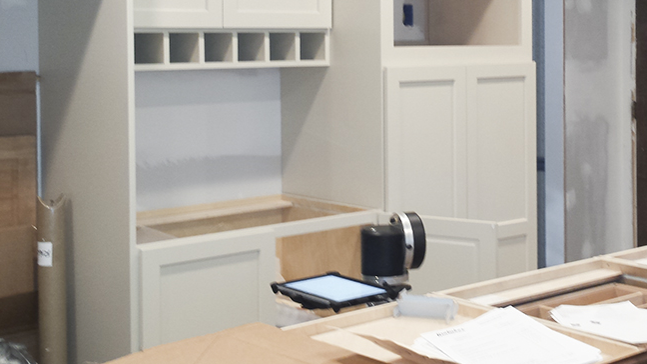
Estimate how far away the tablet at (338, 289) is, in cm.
209.0
